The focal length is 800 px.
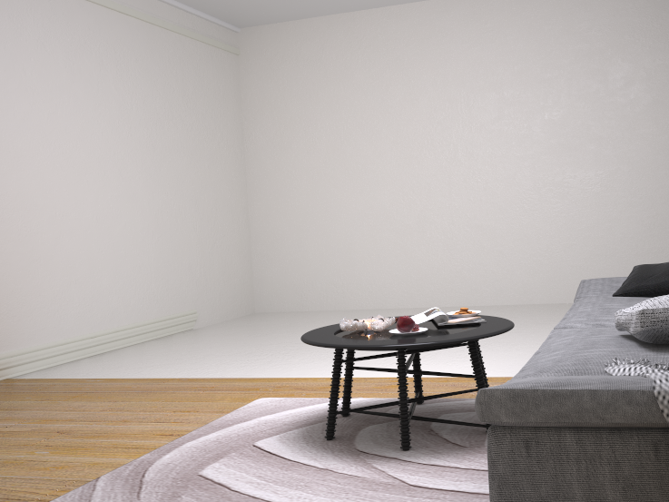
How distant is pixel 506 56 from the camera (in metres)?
8.02

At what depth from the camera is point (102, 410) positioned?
14.7ft

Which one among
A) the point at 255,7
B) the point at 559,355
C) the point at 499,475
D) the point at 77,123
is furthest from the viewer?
the point at 255,7

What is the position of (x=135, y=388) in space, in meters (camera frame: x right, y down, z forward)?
(-1.21, 0.84, 5.04)

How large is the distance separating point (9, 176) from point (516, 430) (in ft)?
16.2

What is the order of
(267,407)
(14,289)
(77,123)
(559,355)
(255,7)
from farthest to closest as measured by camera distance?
1. (255,7)
2. (77,123)
3. (14,289)
4. (267,407)
5. (559,355)

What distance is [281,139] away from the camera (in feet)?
29.5

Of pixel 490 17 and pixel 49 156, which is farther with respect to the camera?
pixel 490 17

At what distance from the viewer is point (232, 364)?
5.75 m

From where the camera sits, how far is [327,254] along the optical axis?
887cm

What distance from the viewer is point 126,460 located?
11.3ft

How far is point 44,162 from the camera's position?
6.26 meters

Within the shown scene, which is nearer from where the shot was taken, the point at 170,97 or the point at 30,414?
the point at 30,414

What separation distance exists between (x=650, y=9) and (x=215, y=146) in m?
4.59

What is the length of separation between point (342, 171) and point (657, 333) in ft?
21.0

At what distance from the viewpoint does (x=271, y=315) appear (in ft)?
28.9

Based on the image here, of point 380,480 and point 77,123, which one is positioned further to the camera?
point 77,123

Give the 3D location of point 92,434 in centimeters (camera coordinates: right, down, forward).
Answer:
(-115, 87, 395)

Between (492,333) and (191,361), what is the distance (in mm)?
3302

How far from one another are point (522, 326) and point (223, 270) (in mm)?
3449

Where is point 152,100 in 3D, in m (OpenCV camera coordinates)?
(-1.68, -1.40, 7.57)

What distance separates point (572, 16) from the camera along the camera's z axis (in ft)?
25.4

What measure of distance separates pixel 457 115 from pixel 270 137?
7.09ft
